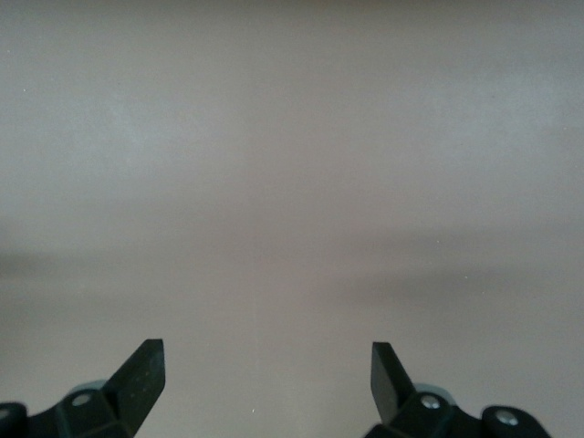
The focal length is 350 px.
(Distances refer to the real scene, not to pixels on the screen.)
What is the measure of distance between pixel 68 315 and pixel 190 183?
29.8 centimetres

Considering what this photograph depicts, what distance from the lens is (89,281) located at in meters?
0.56

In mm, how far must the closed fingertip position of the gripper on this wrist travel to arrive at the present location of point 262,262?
406

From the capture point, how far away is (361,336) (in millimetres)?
590

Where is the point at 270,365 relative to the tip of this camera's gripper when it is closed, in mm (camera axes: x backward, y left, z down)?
(-431, 29, 185)

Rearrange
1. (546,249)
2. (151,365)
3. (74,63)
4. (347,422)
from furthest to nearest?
(347,422) → (546,249) → (74,63) → (151,365)

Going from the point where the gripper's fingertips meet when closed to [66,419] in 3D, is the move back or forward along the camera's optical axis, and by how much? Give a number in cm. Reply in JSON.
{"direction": "back", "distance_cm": 6.5}

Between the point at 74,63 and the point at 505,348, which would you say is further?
the point at 505,348

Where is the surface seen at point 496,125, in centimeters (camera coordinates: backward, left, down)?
(-54.5, -31.5, -14.8)

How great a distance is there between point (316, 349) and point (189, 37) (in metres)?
0.53

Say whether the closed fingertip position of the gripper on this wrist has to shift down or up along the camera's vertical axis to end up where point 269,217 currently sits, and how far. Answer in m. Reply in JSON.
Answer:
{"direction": "up", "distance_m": 0.064}

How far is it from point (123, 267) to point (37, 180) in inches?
7.32

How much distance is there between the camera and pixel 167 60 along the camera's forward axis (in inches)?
20.46

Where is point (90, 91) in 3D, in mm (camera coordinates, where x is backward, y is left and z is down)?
(-523, 304, -193)

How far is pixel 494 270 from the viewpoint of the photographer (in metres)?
0.58

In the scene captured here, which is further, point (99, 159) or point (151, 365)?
point (99, 159)

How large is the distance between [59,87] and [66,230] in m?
0.22

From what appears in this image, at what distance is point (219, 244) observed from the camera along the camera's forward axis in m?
0.56

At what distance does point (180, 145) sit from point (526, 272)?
595 mm

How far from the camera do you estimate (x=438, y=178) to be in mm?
556

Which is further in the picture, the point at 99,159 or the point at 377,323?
the point at 377,323

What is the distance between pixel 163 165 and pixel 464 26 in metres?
0.50

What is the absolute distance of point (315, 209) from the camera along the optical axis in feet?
1.83

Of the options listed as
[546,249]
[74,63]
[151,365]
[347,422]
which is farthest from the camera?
[347,422]

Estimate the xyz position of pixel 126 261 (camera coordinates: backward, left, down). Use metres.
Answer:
(-0.562, 0.268, 0.066)

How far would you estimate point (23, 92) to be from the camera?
0.52 m

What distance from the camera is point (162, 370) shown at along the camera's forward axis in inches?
6.18
